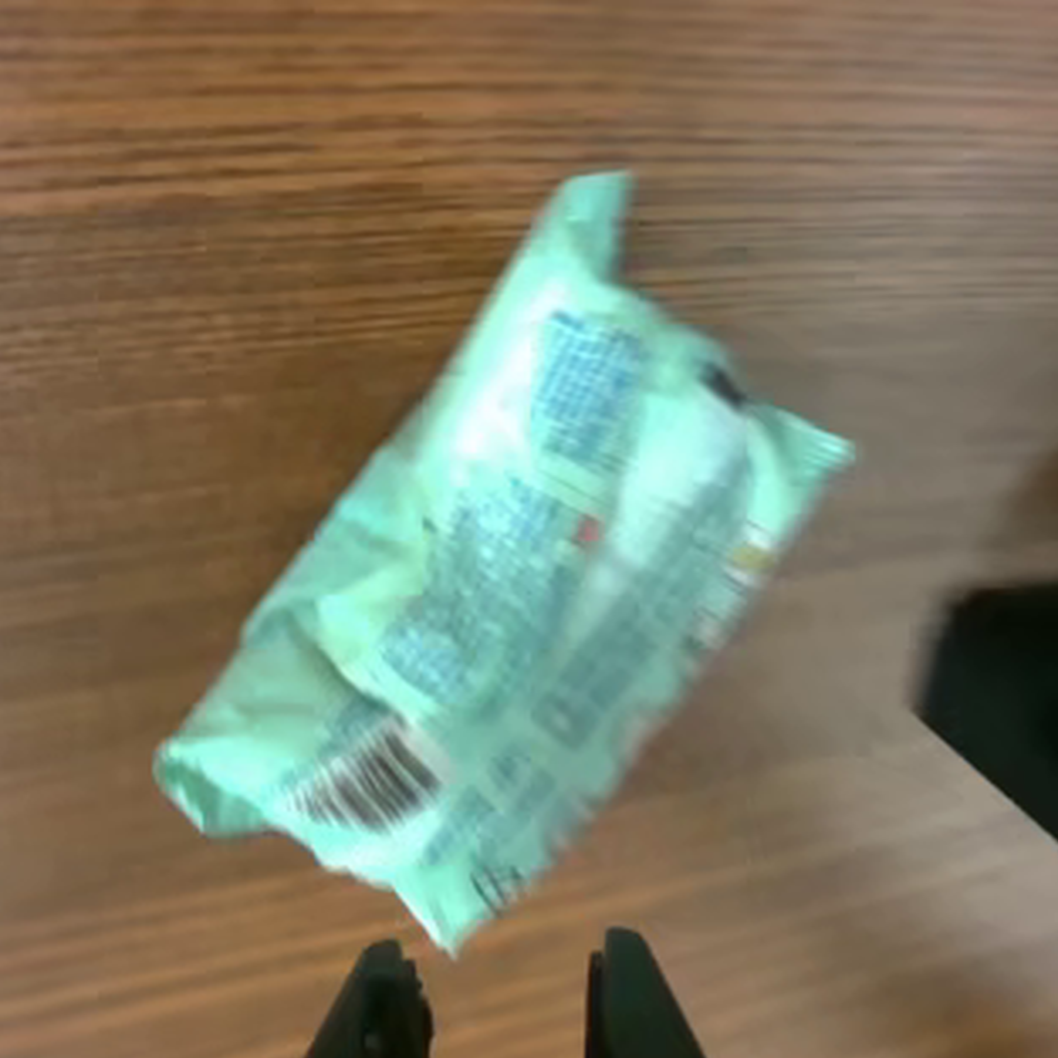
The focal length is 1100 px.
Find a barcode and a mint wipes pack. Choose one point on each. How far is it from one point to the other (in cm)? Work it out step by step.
Barcode: pixel (376, 782), depth ≈ 17.6 cm
Mint wipes pack: pixel (518, 586), depth ≈ 17.8 cm
Difference in the image plane ≈ 3.9 cm
Depth difference = 17.8 - 17.6 = 0.2 cm
Distance = √(difference in the image plane² + depth difference²) = √(3.9² + 0.2²) = 3.9 cm
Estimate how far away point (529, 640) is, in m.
0.181
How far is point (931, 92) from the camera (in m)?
0.210
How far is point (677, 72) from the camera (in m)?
0.192
